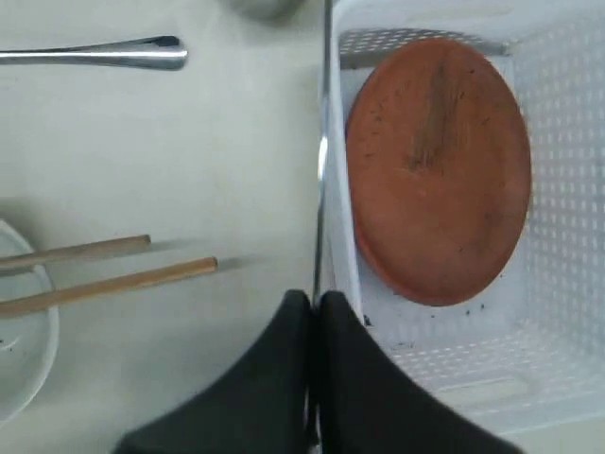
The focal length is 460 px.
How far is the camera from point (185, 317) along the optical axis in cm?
28.9

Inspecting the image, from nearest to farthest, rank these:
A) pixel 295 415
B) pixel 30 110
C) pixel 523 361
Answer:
1. pixel 295 415
2. pixel 30 110
3. pixel 523 361

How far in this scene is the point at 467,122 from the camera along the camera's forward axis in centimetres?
26.2

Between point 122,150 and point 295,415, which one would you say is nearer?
point 295,415

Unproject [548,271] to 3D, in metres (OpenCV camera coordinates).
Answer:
(0.159, 0.041, 0.303)

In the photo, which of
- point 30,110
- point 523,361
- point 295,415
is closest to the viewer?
point 295,415

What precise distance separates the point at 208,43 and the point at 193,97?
1.28 inches

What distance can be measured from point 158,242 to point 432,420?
0.243m

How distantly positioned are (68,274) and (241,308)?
10.4 centimetres

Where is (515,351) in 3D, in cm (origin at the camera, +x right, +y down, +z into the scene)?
(14.6, 9.7, 32.0)

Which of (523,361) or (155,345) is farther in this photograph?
(523,361)

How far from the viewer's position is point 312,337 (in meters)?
0.101

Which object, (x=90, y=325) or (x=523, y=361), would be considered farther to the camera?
(x=523, y=361)

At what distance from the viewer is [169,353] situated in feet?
0.952

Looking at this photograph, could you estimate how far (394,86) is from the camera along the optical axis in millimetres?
246

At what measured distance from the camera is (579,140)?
266mm

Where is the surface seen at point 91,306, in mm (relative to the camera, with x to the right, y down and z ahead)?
(-126, 59, 281)

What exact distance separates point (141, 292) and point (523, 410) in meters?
0.233

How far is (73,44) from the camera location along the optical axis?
26.5 centimetres

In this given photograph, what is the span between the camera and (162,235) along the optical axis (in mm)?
282

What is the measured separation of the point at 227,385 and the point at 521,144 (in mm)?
259

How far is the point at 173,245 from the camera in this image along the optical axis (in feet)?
0.931
